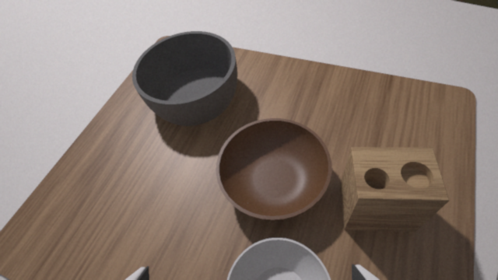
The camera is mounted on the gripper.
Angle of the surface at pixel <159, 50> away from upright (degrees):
1
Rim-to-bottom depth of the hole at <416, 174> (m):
0.009
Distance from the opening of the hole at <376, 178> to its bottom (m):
0.022
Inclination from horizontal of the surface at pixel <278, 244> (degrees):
66
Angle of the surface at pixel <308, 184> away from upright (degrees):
55
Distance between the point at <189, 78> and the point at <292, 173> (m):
0.198
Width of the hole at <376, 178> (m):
0.018
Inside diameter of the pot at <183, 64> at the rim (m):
0.113
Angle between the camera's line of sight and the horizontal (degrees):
55
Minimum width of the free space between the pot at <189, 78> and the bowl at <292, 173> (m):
0.045
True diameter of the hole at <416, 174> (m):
0.022
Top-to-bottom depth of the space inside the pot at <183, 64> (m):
0.050
